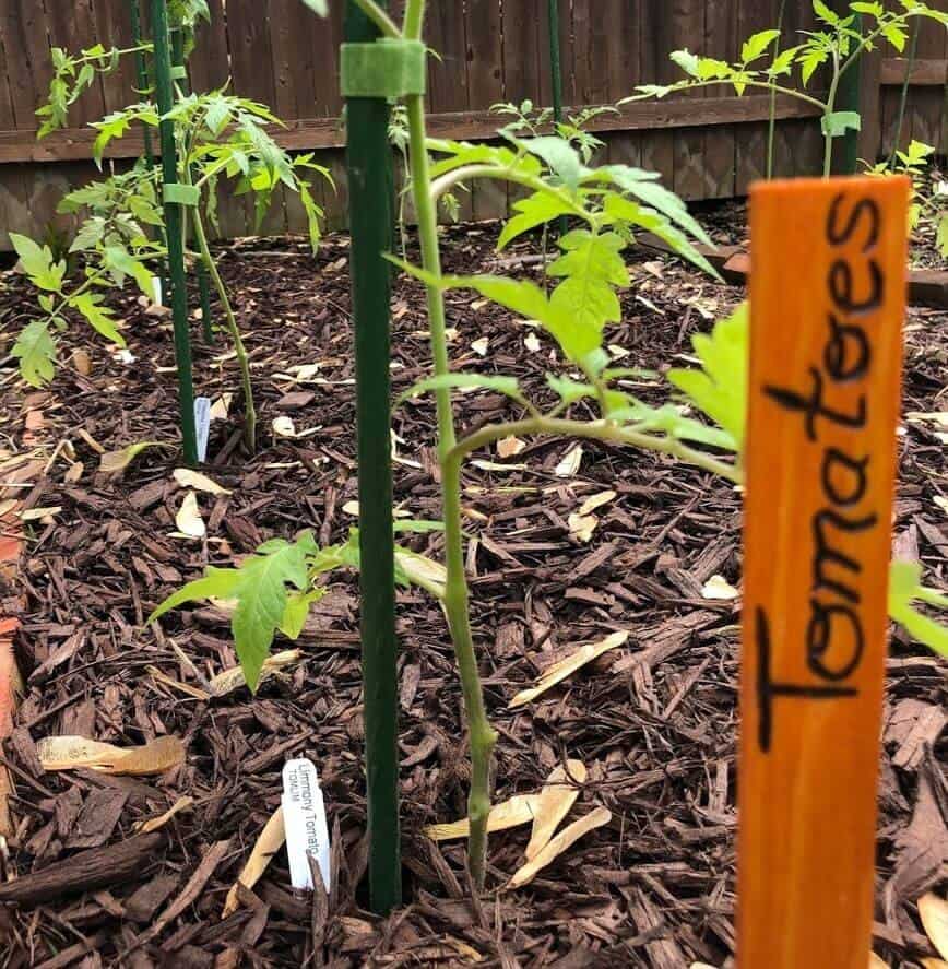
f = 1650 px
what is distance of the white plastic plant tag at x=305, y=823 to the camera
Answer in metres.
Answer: Roughly 0.872 metres
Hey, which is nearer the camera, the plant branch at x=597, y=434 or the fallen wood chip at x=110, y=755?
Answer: The plant branch
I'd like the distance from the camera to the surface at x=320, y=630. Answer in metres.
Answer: Roughly 1.129 metres
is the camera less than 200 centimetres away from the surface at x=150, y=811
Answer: Yes
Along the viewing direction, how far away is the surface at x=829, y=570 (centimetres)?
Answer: Roughly 57.9 centimetres
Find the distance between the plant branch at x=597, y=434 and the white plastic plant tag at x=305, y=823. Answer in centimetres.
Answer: Roughly 33.1 centimetres
